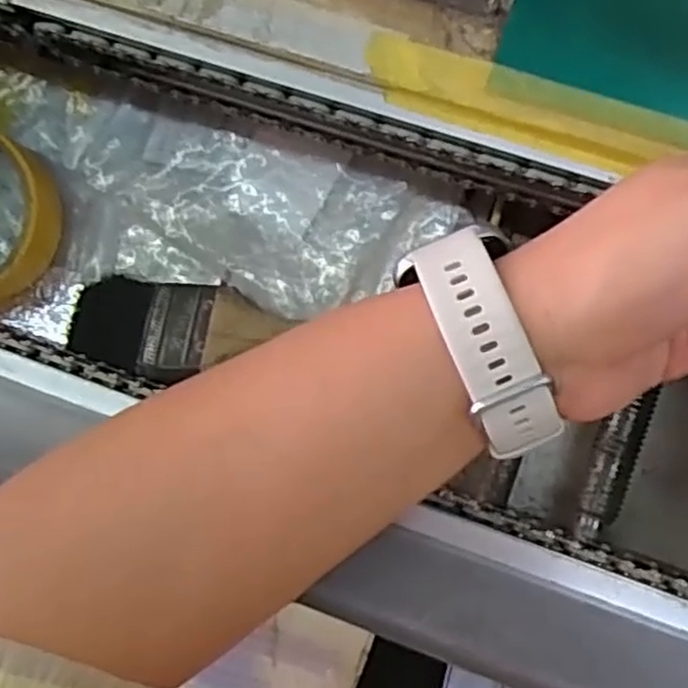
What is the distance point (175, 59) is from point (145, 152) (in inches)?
3.74

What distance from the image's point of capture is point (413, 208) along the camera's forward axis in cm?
36.0

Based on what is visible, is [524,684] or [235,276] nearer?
[524,684]

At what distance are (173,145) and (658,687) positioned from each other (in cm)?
31.7

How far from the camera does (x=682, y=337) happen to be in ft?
0.780

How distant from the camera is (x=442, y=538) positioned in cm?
26.3

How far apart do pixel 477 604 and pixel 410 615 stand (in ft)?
0.078

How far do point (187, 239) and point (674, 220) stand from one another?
0.251 m

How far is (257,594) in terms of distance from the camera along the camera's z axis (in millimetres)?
230

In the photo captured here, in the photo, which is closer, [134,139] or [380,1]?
[380,1]

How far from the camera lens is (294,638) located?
1.606 ft

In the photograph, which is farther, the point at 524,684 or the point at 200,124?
the point at 200,124

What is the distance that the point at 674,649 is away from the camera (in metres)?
0.253

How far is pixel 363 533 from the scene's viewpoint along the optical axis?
0.227 meters

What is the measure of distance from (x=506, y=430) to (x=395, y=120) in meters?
0.134

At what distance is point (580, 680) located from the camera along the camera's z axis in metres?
0.258

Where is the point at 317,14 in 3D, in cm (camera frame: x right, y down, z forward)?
(-1.0, -12.3, 28.0)

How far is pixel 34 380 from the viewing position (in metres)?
0.282

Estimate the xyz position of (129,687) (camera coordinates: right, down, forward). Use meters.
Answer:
(-0.063, 0.101, 0.222)

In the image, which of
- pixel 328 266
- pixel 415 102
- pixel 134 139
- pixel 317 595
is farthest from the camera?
pixel 134 139

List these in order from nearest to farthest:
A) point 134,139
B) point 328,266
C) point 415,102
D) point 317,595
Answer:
point 317,595 < point 415,102 < point 328,266 < point 134,139

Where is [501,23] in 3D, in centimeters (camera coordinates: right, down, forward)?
(5.7, -11.7, 27.1)
